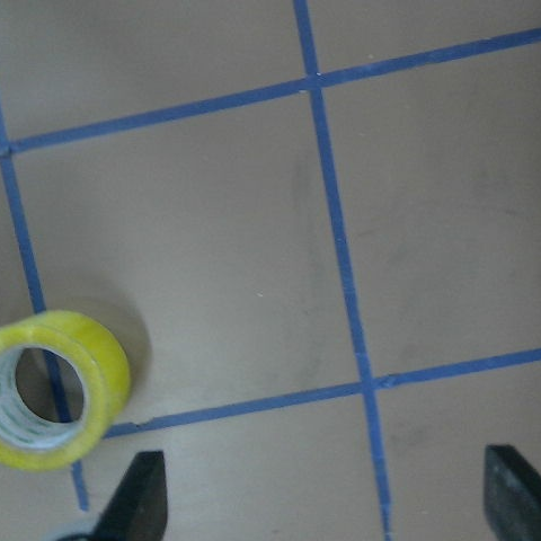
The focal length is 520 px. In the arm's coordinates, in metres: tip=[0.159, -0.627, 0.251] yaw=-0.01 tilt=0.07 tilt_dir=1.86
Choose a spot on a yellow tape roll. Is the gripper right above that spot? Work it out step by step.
Yellow tape roll: pixel (8, 433)
Going straight down, the gripper lands at: (307, 333)
Gap right in the picture ≈ -0.221 m
Gap up in the picture ≈ -0.065 m
Picture right, in the arm's axes = (cos(yaw), sin(yaw)) = (cos(-0.01), sin(-0.01)) = (1.000, -0.010)
Picture up, in the arm's axes = (-sin(yaw), cos(yaw)) = (0.010, 1.000)
Move = gap right × picture right + gap up × picture up = -0.221 × (1.000, -0.010) + (-0.065) × (0.010, 1.000) = (-0.222, -0.063) m
New position = tip + move = (0.159, -0.627) + (-0.222, -0.063) = (-0.063, -0.690) m
Distance to move = √((-0.222)² + (-0.063)²) = 0.231 m
Lined up (within 0.02 m)? 0.231 ≥ 0.02, so no
